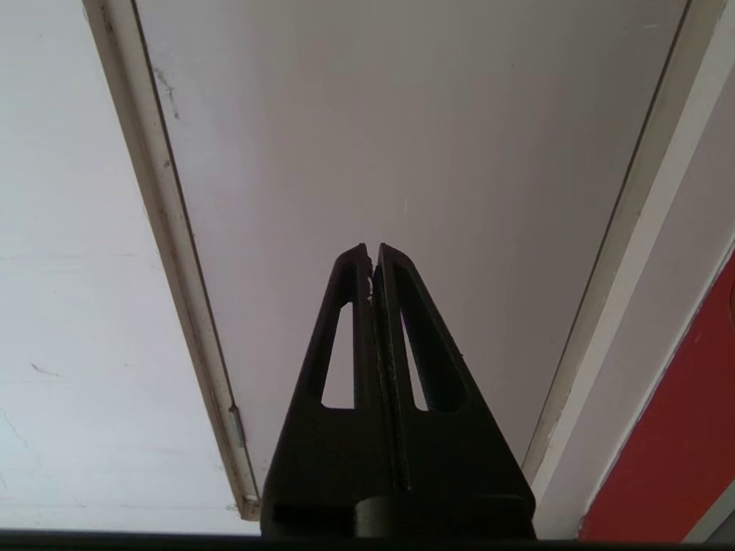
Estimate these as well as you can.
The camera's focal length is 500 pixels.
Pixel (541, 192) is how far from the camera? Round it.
Depth: 58 cm.

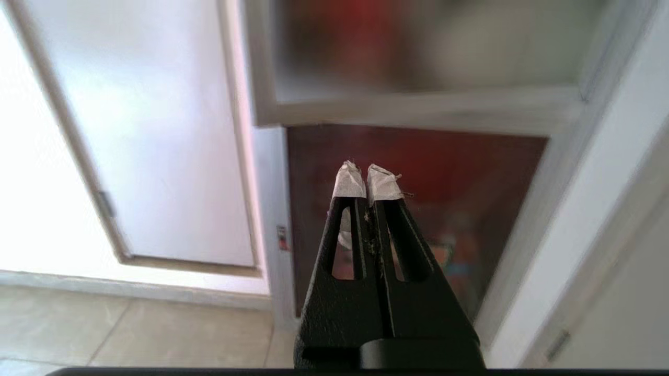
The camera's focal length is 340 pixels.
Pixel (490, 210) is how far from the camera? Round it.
Depth: 77 cm.

